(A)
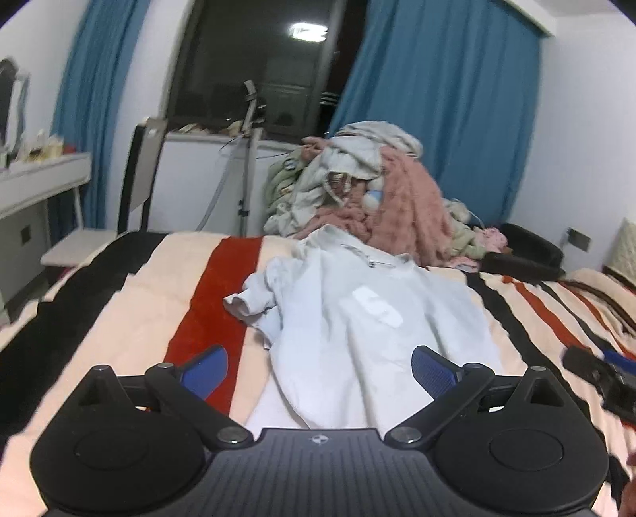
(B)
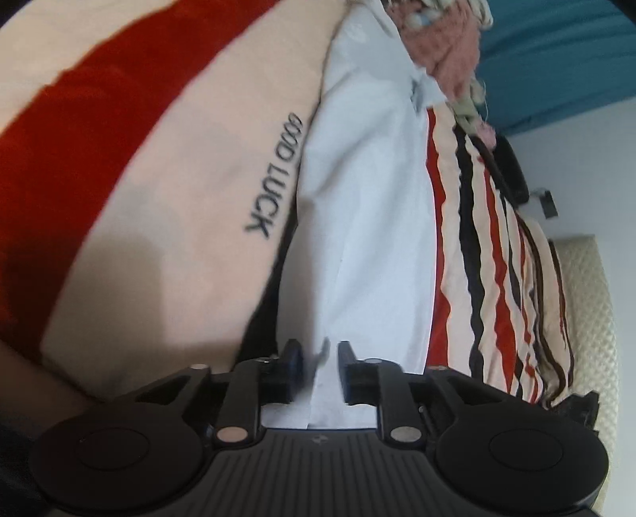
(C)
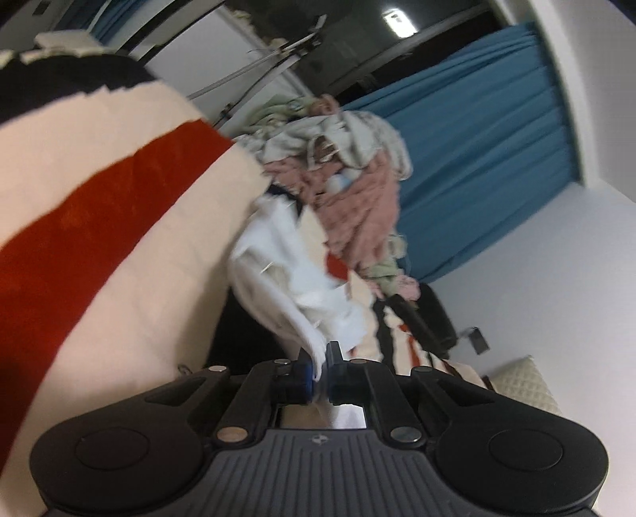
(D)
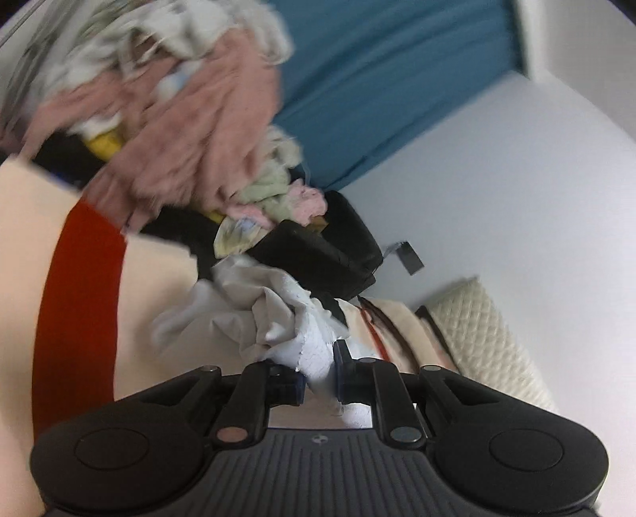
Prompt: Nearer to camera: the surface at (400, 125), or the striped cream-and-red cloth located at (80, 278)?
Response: the striped cream-and-red cloth located at (80, 278)

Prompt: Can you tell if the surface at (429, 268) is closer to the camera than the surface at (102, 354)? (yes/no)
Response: no

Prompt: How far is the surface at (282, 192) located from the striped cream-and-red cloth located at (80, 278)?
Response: roughly 3 feet

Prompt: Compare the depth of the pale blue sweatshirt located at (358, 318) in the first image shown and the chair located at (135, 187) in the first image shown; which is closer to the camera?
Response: the pale blue sweatshirt

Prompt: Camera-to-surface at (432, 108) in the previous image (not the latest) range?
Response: roughly 5 feet

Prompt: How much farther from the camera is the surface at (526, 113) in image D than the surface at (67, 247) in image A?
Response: 1 foot

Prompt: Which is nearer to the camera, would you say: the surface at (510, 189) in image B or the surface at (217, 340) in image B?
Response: the surface at (217, 340) in image B

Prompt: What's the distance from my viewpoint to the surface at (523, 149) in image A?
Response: roughly 5 feet

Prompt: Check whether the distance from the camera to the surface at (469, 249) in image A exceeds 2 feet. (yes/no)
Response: yes

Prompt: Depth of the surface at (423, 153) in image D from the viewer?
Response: roughly 5 feet

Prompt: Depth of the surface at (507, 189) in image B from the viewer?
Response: roughly 4 feet

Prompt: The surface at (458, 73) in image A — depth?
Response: roughly 5 feet

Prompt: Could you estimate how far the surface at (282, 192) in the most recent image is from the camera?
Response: roughly 4 feet

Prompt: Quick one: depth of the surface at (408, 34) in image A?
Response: roughly 4 feet

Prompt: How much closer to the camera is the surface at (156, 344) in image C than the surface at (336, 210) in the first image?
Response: 3 feet

